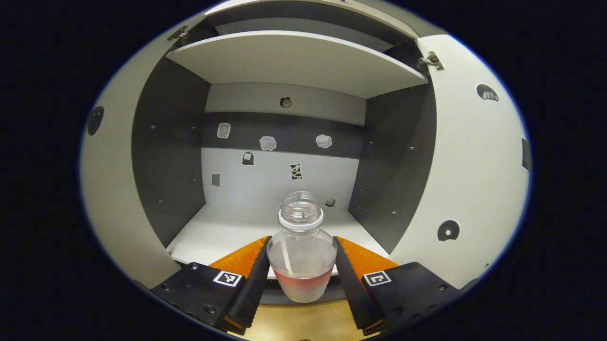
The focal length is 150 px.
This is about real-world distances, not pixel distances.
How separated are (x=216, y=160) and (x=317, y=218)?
0.420m

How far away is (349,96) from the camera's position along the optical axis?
394mm

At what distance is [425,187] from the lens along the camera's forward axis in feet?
0.637

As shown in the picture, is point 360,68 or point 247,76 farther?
point 247,76

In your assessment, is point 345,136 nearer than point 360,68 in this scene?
No

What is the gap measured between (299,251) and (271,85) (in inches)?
17.65

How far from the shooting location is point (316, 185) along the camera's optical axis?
1.520 ft

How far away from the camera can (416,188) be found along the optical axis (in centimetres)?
21.8

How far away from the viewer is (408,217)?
22.4 cm

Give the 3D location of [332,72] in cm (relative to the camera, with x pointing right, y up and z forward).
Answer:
(6.5, 25.6, 26.5)

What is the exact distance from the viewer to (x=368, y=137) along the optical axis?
1.340 feet

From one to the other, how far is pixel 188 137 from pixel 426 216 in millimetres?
535

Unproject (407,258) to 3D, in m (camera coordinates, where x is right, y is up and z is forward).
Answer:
(0.186, -0.174, 0.182)

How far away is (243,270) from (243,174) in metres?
0.384

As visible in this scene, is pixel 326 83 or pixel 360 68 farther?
pixel 326 83

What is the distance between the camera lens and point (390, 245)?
0.814 feet

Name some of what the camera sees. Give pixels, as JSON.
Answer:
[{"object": "clear capless bottle", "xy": [301, 255]}]

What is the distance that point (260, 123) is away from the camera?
39.1 centimetres
